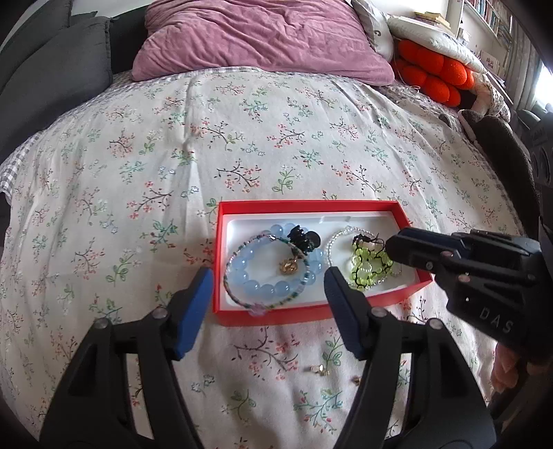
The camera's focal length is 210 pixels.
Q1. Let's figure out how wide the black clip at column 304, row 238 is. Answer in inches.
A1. 1.0

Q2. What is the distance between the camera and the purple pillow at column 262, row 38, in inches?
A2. 16.6

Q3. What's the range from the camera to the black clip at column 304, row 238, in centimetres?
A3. 15.6

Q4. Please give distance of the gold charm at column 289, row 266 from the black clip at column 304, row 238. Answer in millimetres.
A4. 25

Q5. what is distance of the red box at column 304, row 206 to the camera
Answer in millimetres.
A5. 184

